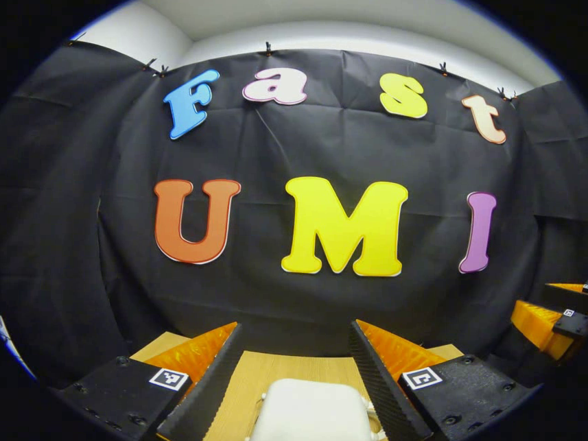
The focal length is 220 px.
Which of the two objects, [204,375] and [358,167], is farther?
[358,167]

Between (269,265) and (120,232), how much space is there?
0.533 meters

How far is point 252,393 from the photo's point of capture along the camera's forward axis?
35.9 centimetres

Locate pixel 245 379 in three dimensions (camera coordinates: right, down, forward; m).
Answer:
(-0.132, 0.468, 0.412)

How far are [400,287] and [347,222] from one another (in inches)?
10.41

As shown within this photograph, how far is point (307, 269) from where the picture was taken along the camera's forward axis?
54.7 cm

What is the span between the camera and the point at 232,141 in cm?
57.2

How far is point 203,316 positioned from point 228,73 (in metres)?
0.932

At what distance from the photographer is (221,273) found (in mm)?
565

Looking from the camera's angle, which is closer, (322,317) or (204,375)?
(204,375)

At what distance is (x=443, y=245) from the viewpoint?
52.5 cm

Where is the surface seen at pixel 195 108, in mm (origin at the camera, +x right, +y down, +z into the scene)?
(-327, -427, 578)

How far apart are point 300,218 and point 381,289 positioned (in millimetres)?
315

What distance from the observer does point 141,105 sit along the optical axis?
589 mm

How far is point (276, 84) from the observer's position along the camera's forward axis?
55.4cm

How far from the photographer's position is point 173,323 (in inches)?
22.48
